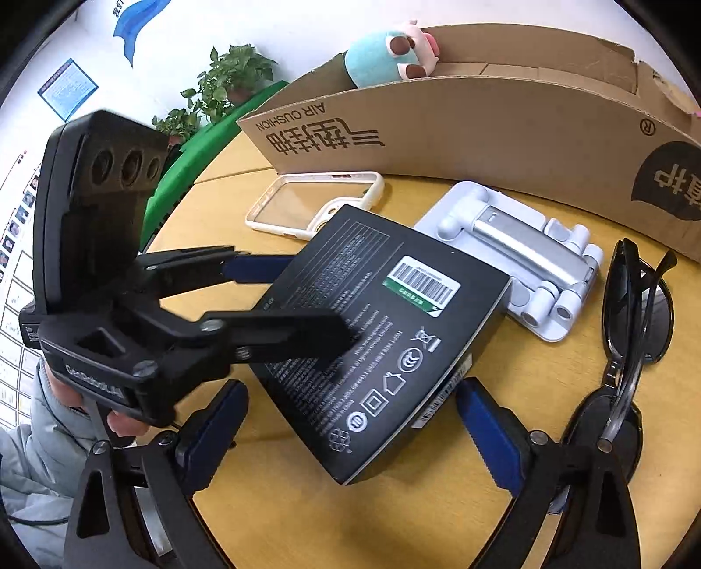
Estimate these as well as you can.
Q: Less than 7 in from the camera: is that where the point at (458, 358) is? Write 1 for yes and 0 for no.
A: 1
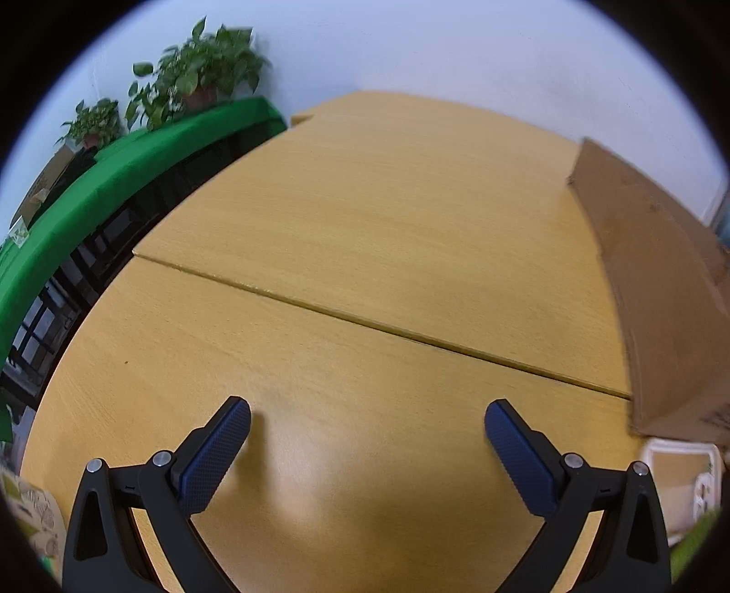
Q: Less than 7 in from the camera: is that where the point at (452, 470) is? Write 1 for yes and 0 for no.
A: 1
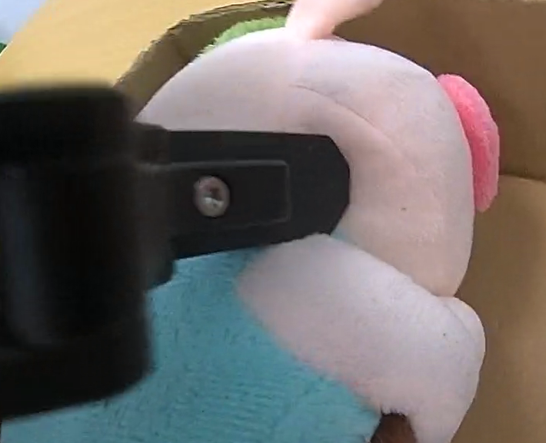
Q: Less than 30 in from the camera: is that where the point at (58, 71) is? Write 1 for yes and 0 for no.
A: 1
